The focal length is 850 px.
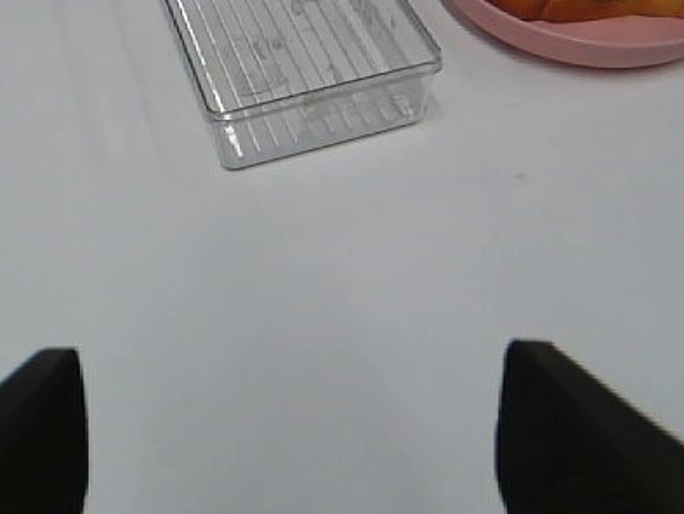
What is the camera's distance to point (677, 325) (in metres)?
0.423

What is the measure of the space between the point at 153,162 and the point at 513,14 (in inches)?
9.75

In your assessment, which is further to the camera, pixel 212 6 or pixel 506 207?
pixel 212 6

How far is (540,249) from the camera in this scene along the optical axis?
44.7 cm

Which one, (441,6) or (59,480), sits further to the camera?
(441,6)

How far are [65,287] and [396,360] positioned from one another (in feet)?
0.548

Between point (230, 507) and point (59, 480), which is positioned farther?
point (230, 507)

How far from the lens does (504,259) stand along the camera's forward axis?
1.452ft

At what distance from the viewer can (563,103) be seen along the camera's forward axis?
0.510 meters

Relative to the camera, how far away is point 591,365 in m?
0.408

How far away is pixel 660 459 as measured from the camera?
0.296ft

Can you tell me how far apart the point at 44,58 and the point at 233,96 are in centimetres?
12.6

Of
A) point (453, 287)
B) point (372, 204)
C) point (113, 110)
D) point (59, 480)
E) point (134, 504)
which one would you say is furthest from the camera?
point (113, 110)

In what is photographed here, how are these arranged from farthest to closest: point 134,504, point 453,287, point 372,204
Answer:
point 372,204, point 453,287, point 134,504

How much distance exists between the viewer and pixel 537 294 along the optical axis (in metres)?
0.430

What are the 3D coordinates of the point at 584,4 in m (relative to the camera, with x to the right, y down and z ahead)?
(0.150, -0.157, 0.533)

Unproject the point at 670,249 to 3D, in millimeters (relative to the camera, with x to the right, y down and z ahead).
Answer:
(166, -5, 449)

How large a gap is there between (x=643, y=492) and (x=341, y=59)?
46.7 cm

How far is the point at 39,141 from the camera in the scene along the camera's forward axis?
18.92 inches

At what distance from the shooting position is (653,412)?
1.300 ft

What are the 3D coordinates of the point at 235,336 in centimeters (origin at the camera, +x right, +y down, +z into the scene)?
(-5.1, 3.7, 41.1)

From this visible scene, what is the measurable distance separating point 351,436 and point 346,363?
0.035 m

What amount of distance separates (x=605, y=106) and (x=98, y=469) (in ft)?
1.125
